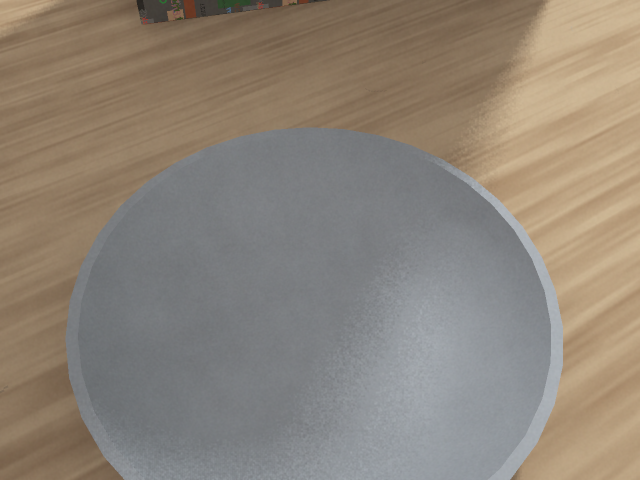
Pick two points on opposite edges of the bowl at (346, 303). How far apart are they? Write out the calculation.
True span ≈ 12.7 cm
Edges: (69, 303), (557, 303)
Apparent span = 557 - 69 = 488 px
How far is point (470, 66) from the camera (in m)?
0.274
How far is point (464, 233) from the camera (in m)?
0.201
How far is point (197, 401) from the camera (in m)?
0.177
